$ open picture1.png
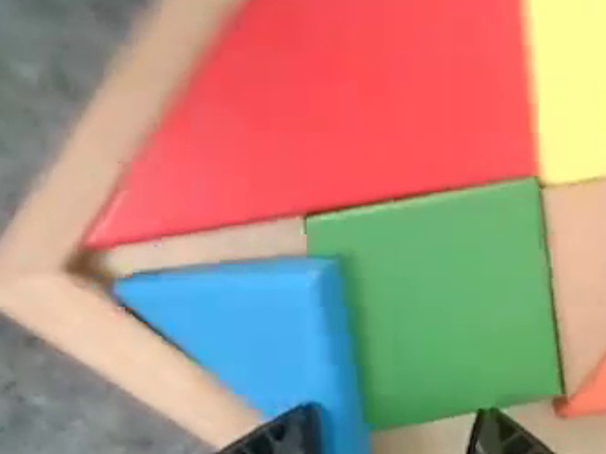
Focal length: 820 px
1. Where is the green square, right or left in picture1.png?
Right.
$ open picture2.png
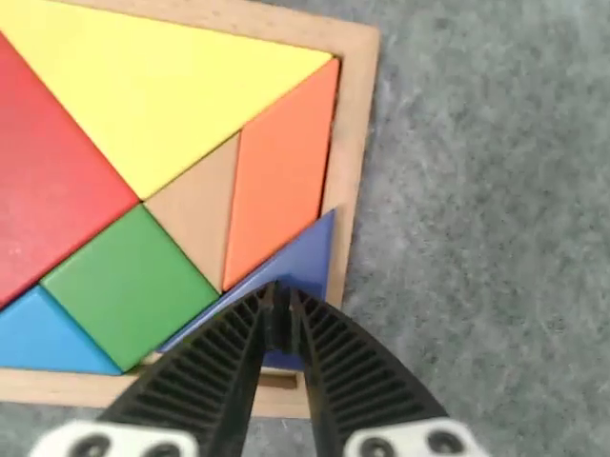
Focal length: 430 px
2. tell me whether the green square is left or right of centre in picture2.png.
Left.
